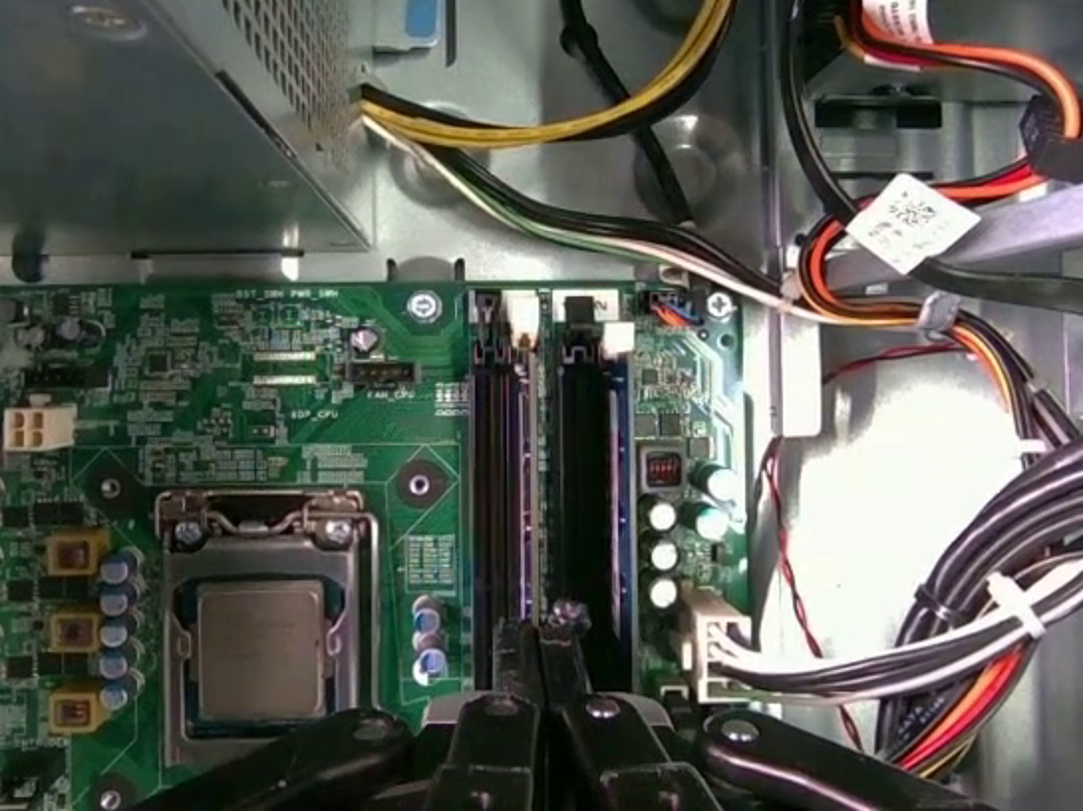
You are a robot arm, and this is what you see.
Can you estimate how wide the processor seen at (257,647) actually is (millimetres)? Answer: 30mm
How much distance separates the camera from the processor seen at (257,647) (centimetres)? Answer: 18.5cm
